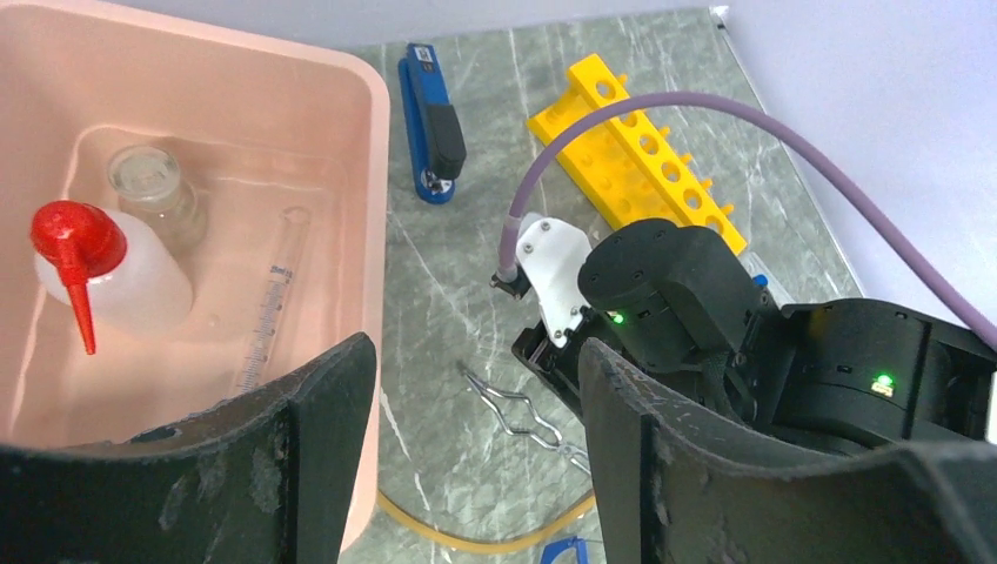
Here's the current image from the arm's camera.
To line the gripper up with the white squeeze bottle @ 108,270, it needs to move 200 millimetres to the left.
Right now, the yellow holed rack @ 621,176 is 434 millimetres from the gripper tips.
Along the tool axis, the white squeeze bottle @ 108,270 sits beyond the tool tip by 90 millimetres.
